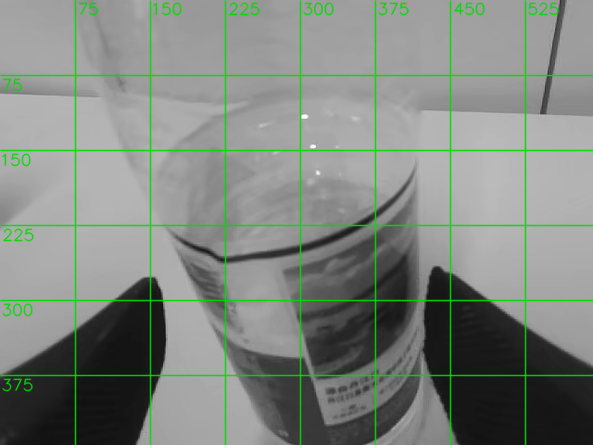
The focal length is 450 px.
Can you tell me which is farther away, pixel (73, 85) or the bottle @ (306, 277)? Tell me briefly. Probably pixel (73, 85).
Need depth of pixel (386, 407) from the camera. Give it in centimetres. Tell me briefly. 13.9 centimeters from the camera.
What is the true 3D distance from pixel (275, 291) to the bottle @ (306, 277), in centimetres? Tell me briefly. roughly 0.7 centimeters
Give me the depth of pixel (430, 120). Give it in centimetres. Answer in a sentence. That's 34.7 centimeters.
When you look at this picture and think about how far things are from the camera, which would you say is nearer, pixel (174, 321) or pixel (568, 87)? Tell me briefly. pixel (174, 321)
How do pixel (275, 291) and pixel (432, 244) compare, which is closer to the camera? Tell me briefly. Pixel (275, 291).
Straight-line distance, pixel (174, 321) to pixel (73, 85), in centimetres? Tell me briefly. Close to 39.6 centimeters.
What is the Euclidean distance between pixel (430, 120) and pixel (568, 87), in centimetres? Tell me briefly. About 9.4 centimeters, straight-line.
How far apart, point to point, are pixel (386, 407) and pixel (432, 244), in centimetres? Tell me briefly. Approximately 12.7 centimeters.
